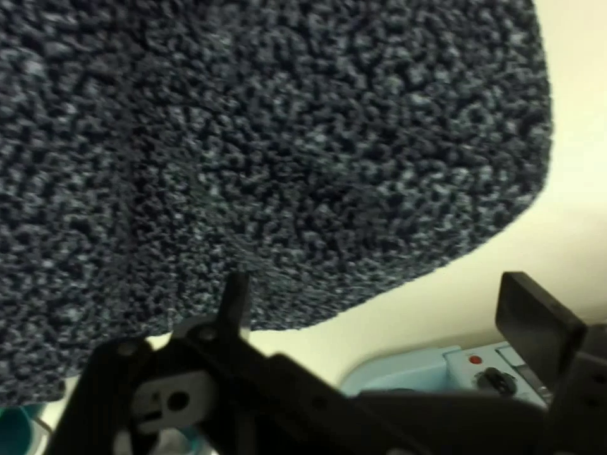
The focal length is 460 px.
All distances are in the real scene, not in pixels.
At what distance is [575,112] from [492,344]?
10.11 inches

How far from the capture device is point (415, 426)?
0.088 metres

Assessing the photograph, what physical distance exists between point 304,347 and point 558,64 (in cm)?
38.8

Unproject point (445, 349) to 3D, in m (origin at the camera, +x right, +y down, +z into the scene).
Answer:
(0.160, 0.138, 0.534)

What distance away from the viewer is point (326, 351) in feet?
1.777

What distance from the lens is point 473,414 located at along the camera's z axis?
9.1 cm

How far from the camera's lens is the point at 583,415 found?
0.271ft

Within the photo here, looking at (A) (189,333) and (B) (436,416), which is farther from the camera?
(A) (189,333)

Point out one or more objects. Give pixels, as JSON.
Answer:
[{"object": "cloth", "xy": [192, 158]}]

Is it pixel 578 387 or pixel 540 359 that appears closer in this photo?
pixel 578 387

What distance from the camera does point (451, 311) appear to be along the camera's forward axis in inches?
21.31

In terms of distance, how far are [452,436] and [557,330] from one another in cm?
6.1

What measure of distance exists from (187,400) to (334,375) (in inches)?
18.32

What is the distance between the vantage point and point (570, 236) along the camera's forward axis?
0.528 m

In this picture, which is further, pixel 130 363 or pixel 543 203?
pixel 543 203

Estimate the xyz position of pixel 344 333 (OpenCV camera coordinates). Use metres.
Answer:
(0.047, 0.123, 0.535)

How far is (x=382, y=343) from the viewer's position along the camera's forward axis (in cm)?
54.7

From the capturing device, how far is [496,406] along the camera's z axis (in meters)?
0.094
